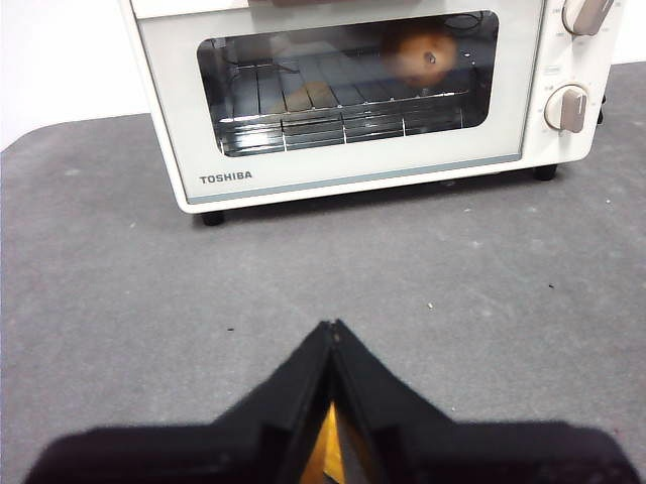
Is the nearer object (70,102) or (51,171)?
(51,171)

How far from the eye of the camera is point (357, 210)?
1.394 ft

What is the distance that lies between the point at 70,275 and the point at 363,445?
36.9cm

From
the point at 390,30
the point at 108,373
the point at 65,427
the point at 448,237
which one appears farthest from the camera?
the point at 448,237

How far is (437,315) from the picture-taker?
0.993 feet

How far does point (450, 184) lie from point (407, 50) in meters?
0.149

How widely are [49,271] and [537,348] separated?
375mm

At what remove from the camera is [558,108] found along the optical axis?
0.380 metres

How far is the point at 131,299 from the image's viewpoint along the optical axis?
1.128 feet

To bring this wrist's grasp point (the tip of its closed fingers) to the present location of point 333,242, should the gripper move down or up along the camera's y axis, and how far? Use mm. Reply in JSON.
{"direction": "up", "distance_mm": 30}

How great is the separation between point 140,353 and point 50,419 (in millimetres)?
59

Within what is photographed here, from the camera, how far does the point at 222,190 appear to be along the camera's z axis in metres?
0.384

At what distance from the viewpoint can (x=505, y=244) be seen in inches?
14.23

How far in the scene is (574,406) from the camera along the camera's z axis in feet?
0.785

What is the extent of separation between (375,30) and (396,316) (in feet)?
0.671

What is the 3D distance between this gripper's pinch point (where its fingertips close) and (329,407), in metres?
0.014

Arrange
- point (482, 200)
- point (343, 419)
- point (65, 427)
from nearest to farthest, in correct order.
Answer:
1. point (343, 419)
2. point (65, 427)
3. point (482, 200)

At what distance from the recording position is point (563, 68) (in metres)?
0.360

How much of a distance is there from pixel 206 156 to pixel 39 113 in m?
0.528

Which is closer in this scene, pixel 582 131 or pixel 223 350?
pixel 223 350

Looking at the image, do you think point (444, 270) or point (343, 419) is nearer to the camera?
point (343, 419)

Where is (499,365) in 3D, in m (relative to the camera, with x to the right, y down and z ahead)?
(0.097, 0.071, 0.265)

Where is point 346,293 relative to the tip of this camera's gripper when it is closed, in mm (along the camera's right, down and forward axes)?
(11, 7, 205)

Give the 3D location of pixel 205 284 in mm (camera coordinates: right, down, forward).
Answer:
(-96, 32, 350)

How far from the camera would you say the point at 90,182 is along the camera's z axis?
0.530m

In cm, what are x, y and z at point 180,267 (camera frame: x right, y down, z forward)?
(-12.2, 2.0, 37.3)

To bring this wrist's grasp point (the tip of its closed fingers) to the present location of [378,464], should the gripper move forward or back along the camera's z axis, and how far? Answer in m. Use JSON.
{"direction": "back", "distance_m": 0.056}
